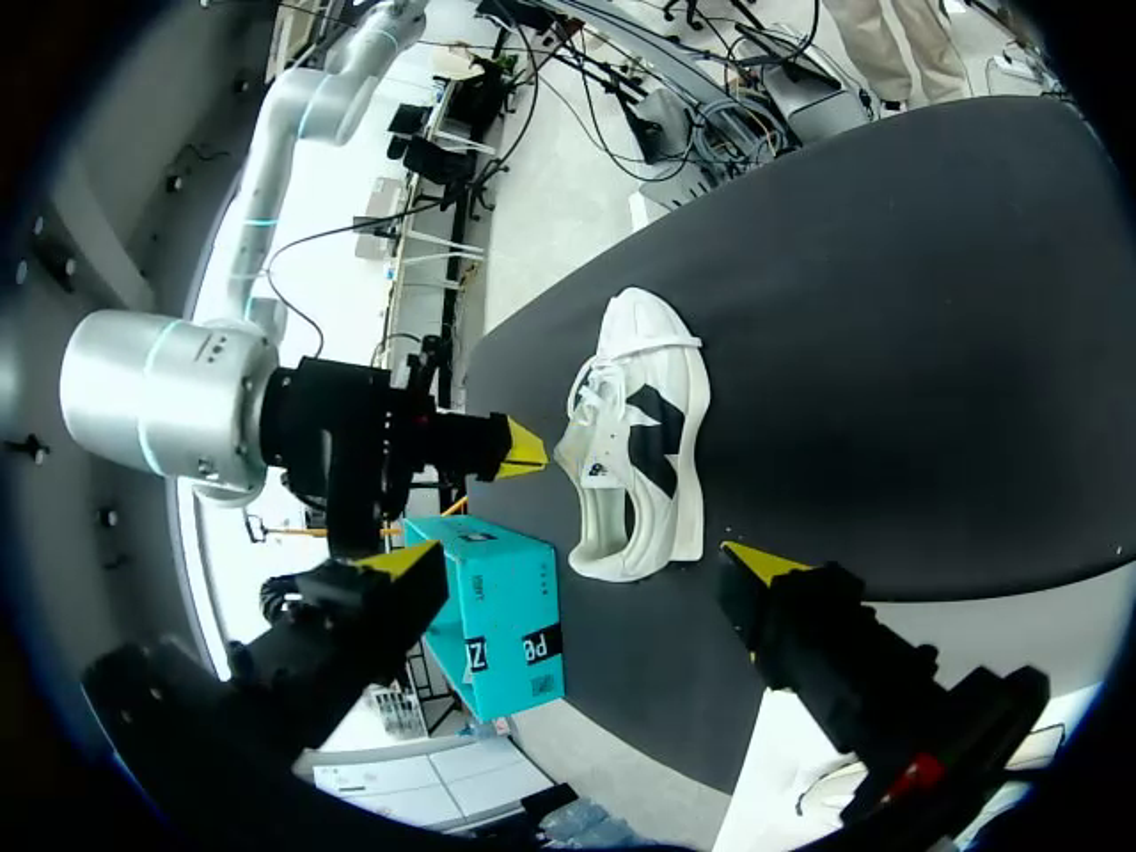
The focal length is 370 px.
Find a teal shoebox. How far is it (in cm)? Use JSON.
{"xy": [494, 643], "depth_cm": 45.5}
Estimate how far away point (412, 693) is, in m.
2.361
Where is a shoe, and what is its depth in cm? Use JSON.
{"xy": [641, 391], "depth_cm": 33.2}
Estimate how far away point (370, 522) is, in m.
0.152
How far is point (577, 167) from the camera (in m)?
1.900
